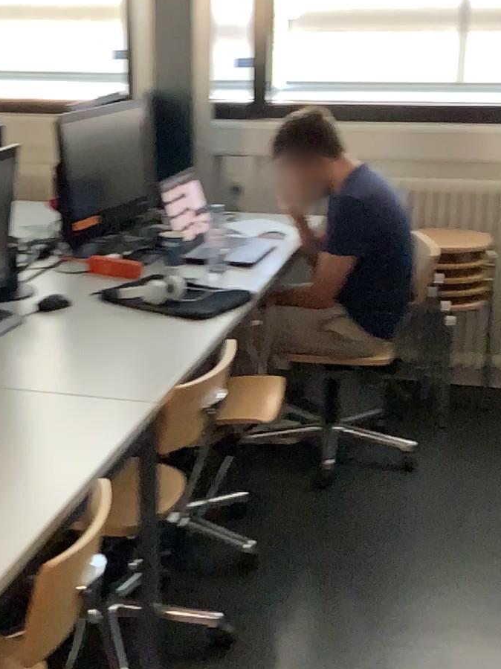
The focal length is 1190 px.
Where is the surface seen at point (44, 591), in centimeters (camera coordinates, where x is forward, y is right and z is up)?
(286, -50, -63)

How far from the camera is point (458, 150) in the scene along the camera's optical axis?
4671 millimetres

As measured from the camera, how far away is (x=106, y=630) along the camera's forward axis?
2.83m

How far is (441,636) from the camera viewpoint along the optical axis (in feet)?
9.97

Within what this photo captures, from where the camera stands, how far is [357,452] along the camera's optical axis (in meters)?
4.21

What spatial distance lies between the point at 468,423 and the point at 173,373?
83.6 inches

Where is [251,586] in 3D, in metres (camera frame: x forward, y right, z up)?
(3.27, 0.00, -0.69)

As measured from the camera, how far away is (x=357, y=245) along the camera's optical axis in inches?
149

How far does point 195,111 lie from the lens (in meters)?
4.59

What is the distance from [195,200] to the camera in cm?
397

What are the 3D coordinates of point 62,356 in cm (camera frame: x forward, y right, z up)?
(283, -45, -5)

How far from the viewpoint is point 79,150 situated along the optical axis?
12.4ft

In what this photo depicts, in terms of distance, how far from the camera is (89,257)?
12.0ft
